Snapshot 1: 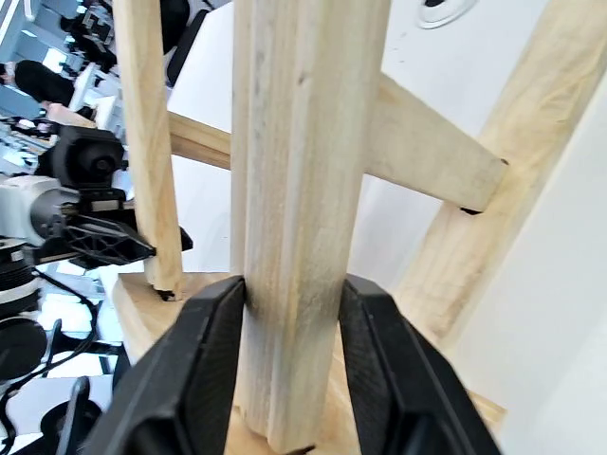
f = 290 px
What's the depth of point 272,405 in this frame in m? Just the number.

0.102

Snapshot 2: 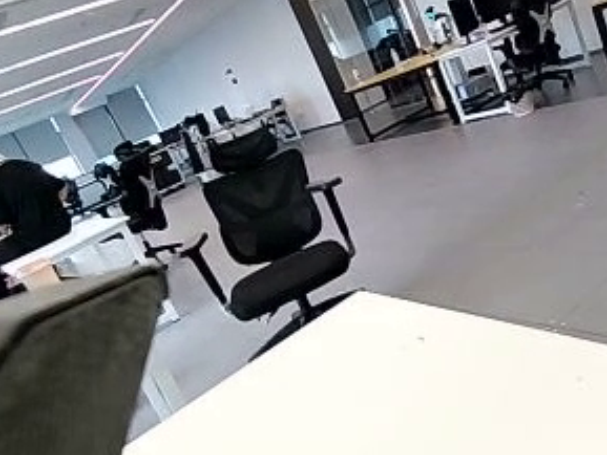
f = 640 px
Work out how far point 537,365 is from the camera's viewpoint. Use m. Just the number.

0.617

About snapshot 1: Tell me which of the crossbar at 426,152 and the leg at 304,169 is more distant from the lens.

crossbar

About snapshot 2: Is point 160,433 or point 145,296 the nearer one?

point 145,296

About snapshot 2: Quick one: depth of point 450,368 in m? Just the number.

0.698

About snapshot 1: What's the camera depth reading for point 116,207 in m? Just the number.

0.261

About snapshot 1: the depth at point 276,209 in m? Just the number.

0.083

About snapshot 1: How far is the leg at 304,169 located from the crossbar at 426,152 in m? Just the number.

0.071

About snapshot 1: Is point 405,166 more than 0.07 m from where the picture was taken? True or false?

True

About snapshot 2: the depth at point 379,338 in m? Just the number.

0.852

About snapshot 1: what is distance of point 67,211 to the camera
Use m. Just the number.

0.233

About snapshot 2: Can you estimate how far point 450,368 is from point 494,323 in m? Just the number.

0.083

